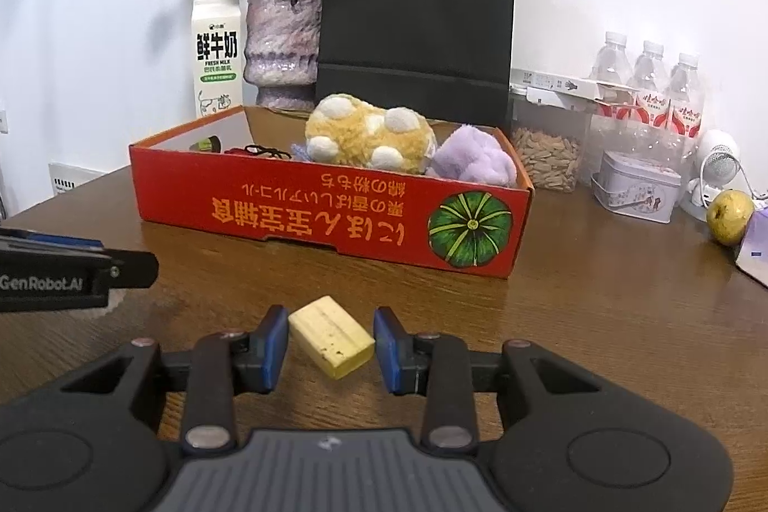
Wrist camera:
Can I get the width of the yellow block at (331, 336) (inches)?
0.8 inches

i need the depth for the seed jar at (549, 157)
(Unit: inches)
18.2 inches

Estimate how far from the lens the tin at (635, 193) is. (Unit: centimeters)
39.5 centimeters

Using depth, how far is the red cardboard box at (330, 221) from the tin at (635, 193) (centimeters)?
37.7 centimeters

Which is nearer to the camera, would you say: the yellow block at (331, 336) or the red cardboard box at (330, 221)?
The yellow block

